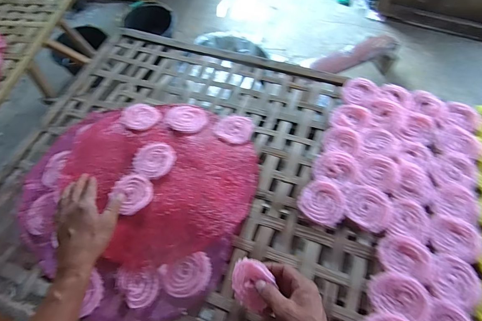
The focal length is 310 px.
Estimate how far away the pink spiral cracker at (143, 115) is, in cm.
66.9
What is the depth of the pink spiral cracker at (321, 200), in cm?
54.1
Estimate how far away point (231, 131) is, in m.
0.641
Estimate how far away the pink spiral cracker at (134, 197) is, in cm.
55.6
